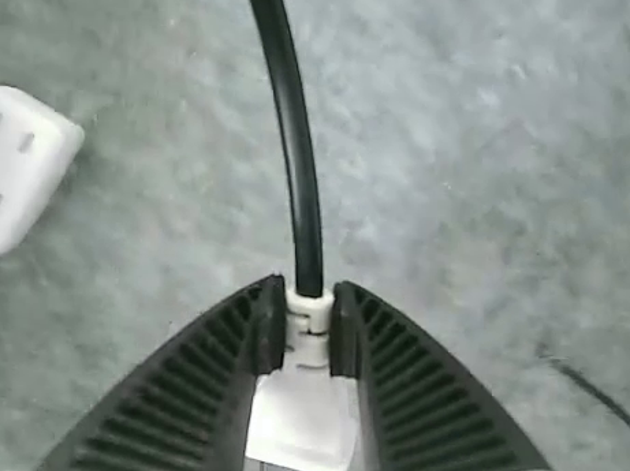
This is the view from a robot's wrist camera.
Prompt: How far does the camera sit from the spot at column 543, row 246? Answer in centimeters. Leave out the unit.
Response: 22.5

Prompt: Looking at this photo, what's the depth of the spot at column 196, row 124? Answer in centimeters. Leave out the unit.
Response: 21.7

Prompt: How far away does the spot at column 552, row 94 sit from the point where this was shot? Answer in centimeters. Leave out the unit.
Response: 21.7

Prompt: Find the depth of the spot at column 317, row 30. Answer in centimeters. Leave out the unit.
Response: 21.2

Prompt: Tell me how far into the scene the spot at column 6, row 3 sits, measured from the camera. Answer in centimeters. Leave out the unit.
Response: 21.3

Prompt: The spot at column 543, row 246 to the spot at column 552, row 94, how far? Answer in centimeters. Leave out the unit.
Response: 5.5

